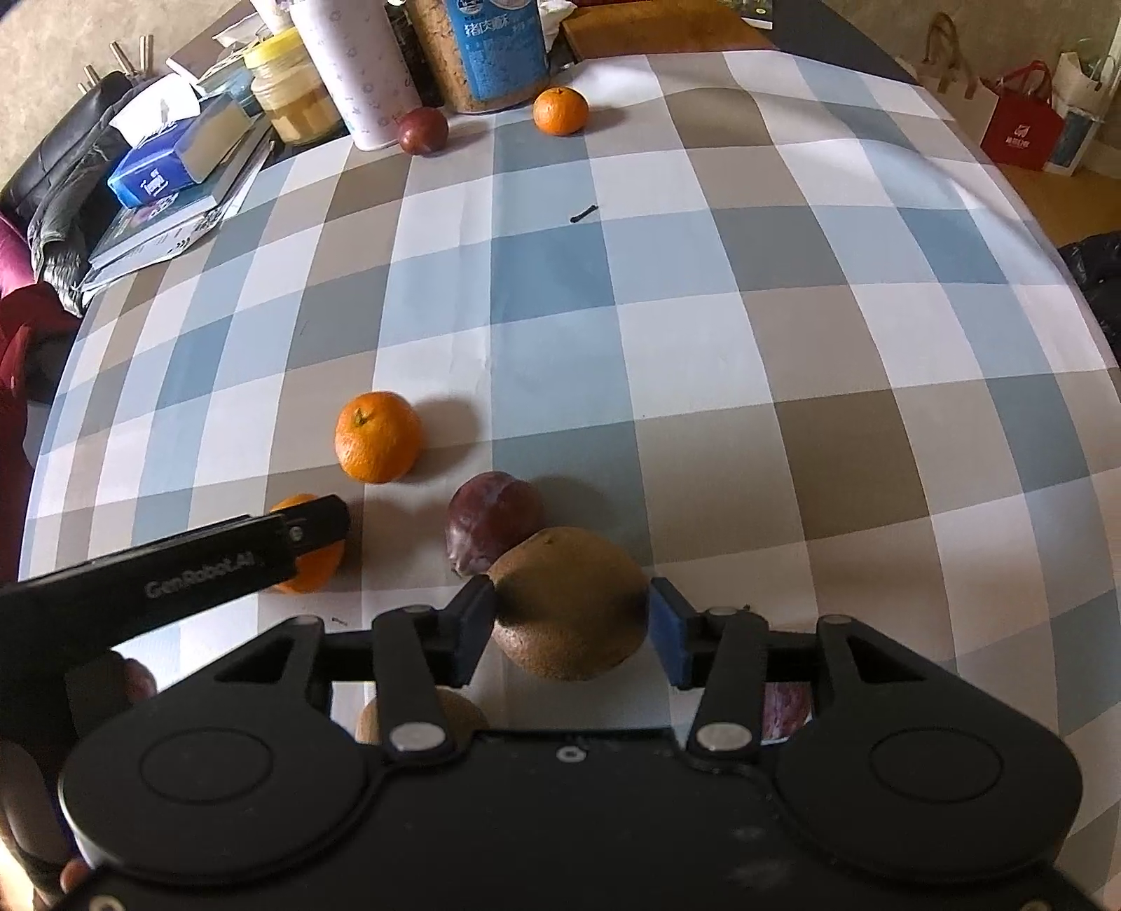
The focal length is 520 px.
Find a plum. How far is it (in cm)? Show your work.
Location: (494, 518)
Edge pixels: (446, 551), (530, 484)
Size in pixels = sqrt((530 - 446)^2 + (551 - 484)^2) = 107 px
Actual size: about 4.1 cm
Distance = focal length * actual size / size in pixels = 520 * 4.1 / 107 = 19.9 cm
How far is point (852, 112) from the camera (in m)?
0.297
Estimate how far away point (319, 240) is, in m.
0.309
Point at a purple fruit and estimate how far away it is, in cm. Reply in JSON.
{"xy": [787, 708], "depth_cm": 14.2}
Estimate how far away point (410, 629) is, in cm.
8.7
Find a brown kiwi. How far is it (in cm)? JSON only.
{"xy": [569, 602], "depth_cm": 12.9}
